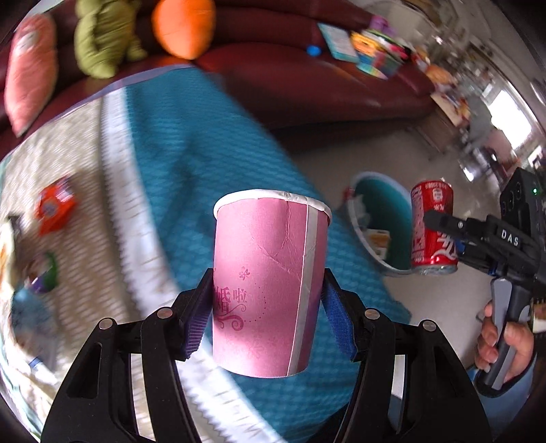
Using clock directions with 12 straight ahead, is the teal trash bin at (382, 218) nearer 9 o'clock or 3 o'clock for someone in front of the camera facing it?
9 o'clock

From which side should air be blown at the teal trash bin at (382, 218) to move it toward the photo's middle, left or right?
right

